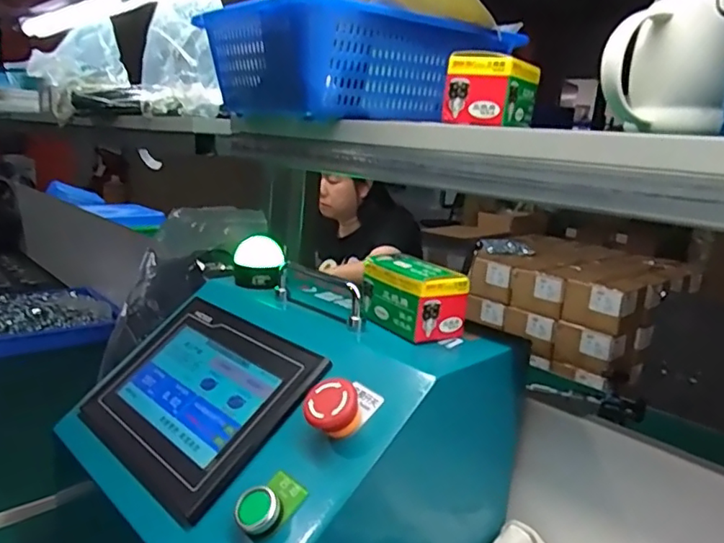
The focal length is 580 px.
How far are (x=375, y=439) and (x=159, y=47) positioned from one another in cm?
73.2

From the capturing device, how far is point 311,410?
1.255ft

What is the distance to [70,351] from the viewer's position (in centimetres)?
107.7

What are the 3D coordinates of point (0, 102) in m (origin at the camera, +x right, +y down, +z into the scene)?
(-0.907, -0.424, 1.401)

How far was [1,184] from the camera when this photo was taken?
1948mm

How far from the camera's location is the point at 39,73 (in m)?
1.131

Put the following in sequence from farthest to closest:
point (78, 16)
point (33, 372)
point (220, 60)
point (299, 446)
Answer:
1. point (78, 16)
2. point (33, 372)
3. point (220, 60)
4. point (299, 446)

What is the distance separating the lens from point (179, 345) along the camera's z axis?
52.7cm

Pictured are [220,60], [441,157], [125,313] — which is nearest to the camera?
[441,157]

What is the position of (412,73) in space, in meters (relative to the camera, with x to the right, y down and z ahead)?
(0.046, -0.183, 0.538)

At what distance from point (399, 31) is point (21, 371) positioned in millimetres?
901

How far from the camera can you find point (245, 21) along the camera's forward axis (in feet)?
1.669

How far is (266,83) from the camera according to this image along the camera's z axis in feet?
1.796

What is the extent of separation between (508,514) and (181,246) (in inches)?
24.99

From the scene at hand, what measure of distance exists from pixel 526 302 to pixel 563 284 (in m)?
0.166

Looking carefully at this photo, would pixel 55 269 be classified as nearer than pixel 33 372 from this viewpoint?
No

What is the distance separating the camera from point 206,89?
931 millimetres

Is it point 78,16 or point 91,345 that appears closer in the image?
point 91,345

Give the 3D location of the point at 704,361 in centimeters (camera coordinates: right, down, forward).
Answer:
(115.9, 30.6, 203.7)

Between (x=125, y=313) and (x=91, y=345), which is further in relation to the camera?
(x=91, y=345)

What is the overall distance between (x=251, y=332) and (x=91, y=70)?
33.47 inches

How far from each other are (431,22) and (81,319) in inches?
37.46

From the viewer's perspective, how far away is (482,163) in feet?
1.383
